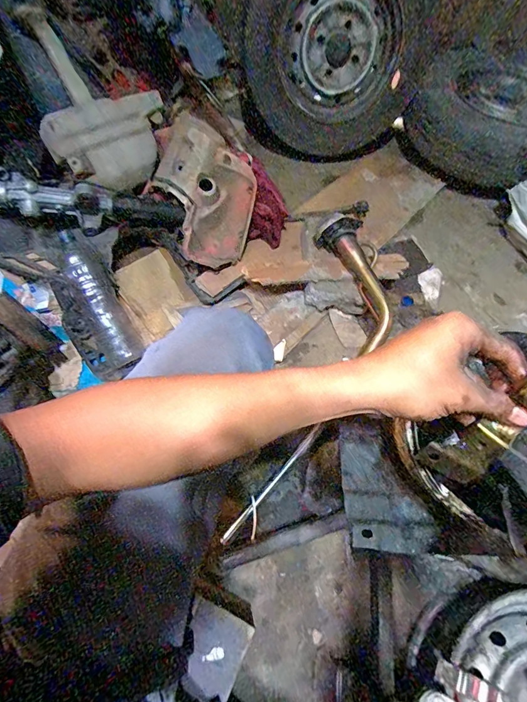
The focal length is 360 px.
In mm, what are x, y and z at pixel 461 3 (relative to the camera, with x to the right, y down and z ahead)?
(580, -1016, 1077)

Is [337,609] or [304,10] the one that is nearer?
[337,609]

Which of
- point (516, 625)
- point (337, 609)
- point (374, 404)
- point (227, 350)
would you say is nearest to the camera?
point (374, 404)

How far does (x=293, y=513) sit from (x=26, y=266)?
822 millimetres

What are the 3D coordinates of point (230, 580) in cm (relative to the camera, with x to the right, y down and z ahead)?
(-6.3, 43.5, 68.1)

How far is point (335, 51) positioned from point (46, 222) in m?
0.969

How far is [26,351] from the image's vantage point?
66.2 cm

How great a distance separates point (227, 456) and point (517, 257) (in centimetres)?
119.7

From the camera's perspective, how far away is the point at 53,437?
0.264 metres

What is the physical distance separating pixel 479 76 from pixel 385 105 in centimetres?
28.5

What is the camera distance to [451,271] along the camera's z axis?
1088 millimetres

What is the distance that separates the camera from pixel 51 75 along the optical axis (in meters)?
0.778

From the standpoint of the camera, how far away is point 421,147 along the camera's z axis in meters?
1.270

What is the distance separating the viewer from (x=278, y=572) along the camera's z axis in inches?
27.77

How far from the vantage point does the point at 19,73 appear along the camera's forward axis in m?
0.686

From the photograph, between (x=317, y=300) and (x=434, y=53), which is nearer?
(x=317, y=300)

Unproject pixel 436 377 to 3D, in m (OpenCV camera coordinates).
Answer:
(0.120, 0.018, 0.254)

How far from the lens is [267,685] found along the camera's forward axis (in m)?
0.615

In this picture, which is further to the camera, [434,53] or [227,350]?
[434,53]

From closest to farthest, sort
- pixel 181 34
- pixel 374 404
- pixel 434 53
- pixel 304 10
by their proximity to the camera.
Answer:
pixel 374 404 → pixel 181 34 → pixel 304 10 → pixel 434 53

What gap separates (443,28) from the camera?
1.111 m

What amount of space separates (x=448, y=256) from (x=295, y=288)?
0.517m

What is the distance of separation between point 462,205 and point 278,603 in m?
1.258
